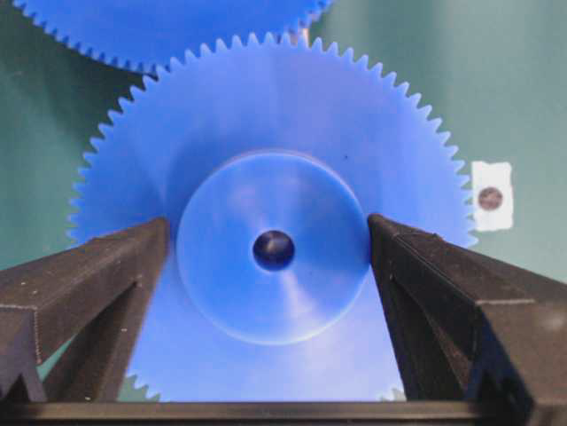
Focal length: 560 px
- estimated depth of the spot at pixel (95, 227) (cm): 16
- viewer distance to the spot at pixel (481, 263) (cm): 12
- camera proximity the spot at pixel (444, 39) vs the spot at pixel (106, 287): spot at pixel (106, 287)
